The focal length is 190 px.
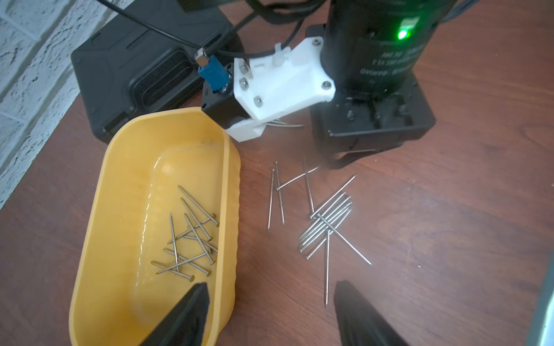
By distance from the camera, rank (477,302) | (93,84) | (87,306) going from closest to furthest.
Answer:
(477,302) → (87,306) → (93,84)

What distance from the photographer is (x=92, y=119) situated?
25.9 centimetres

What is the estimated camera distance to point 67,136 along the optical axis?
1.225 ft

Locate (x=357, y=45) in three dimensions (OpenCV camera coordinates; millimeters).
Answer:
(43, -62, 97)

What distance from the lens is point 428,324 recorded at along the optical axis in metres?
0.179

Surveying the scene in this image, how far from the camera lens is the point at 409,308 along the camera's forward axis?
185 millimetres

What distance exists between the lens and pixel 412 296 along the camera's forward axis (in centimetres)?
18.7

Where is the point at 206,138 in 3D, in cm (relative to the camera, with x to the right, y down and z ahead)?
(-9.3, -5.2, 27.3)

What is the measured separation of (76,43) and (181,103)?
14.73 inches

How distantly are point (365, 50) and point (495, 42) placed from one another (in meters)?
0.260

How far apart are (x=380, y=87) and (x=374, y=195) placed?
0.133 m

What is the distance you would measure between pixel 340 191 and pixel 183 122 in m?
0.207

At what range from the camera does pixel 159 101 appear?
26.8 centimetres

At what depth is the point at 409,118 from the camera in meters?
0.113

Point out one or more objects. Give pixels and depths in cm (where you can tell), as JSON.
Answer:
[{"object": "storage box", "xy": [232, 179]}, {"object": "nails", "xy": [326, 221], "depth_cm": 21.9}]

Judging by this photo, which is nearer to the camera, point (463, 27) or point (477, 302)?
point (477, 302)

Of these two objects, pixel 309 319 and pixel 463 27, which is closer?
pixel 309 319

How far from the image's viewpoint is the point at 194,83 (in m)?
0.268
